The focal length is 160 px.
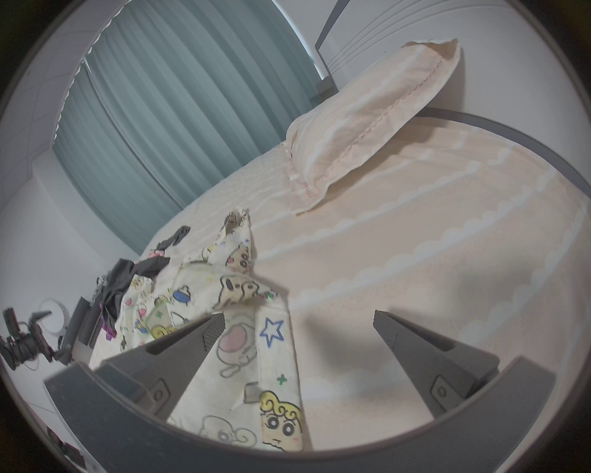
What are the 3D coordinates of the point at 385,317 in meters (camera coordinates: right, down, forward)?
(0.050, 0.045, 0.076)

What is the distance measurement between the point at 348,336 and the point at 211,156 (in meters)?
1.564

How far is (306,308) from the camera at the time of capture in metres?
0.137

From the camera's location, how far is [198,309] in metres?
0.125

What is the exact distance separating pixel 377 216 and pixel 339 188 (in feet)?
0.299

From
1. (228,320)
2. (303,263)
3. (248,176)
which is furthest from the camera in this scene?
(248,176)

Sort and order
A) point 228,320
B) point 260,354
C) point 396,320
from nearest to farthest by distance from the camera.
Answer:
point 396,320
point 260,354
point 228,320

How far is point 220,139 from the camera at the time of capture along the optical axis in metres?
1.131

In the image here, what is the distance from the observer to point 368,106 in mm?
196

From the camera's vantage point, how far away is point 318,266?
16.4 centimetres

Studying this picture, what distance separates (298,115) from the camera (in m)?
1.130

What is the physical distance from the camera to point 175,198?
56.18 inches

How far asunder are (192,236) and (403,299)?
1.816ft

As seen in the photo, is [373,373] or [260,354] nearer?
[373,373]

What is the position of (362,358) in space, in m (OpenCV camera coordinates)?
(0.046, 0.083, 0.087)

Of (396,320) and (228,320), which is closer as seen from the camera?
(396,320)

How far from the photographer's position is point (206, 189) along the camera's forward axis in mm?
1410

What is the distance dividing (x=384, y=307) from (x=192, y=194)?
1.798m

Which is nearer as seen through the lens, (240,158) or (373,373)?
(373,373)

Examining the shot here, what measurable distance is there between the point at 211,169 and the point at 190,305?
150.4 centimetres

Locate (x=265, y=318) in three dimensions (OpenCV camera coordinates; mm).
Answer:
(-27, 76, 136)

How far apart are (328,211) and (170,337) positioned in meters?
0.211

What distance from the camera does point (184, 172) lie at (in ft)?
4.176
